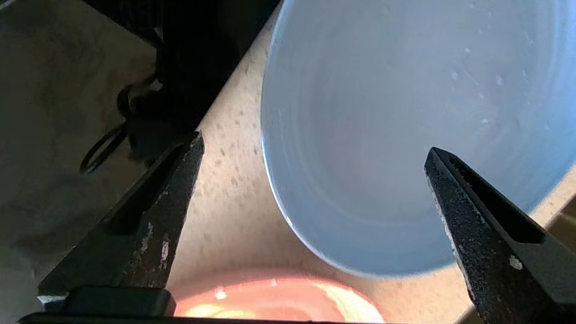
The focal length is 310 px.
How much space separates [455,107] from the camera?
0.604 feet

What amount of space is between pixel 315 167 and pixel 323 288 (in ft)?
0.278

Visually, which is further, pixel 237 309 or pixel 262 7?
pixel 237 309

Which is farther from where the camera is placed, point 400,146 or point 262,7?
point 400,146

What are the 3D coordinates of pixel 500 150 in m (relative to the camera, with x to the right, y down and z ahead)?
(0.140, -0.007, 0.204)

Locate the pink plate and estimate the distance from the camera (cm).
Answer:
(276, 305), 19.2 cm

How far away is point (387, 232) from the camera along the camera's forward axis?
19.3 cm

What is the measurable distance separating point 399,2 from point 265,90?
78mm

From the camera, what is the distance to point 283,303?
0.193 m

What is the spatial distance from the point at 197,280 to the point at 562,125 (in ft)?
0.793

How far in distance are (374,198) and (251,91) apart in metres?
0.099

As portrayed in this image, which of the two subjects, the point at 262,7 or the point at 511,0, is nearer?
the point at 262,7

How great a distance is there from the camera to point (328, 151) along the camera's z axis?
16.0cm

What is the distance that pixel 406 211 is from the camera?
0.652 ft

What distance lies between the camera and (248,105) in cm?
13.7

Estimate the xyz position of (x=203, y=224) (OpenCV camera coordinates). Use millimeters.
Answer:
(-41, 30, 150)

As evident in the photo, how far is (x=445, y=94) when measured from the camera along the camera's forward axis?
17.8cm

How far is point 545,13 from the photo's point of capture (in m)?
0.184
